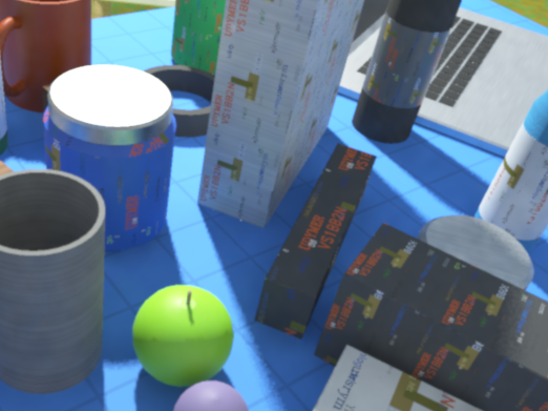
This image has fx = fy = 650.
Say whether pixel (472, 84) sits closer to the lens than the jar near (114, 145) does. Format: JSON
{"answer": false}

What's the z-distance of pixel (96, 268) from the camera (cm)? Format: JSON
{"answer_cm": 33.1}

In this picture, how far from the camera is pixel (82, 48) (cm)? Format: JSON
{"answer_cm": 57.4}

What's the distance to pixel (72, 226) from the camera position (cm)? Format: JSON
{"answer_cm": 36.5}

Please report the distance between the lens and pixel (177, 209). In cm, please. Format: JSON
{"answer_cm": 51.6}

